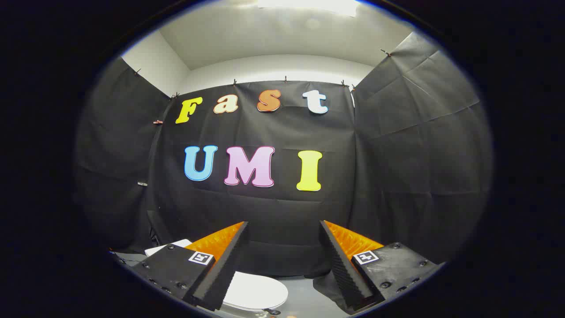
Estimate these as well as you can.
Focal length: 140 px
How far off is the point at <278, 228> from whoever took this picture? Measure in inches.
35.2
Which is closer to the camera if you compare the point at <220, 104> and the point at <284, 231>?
point at <284, 231>
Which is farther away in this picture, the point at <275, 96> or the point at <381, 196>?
point at <275, 96>
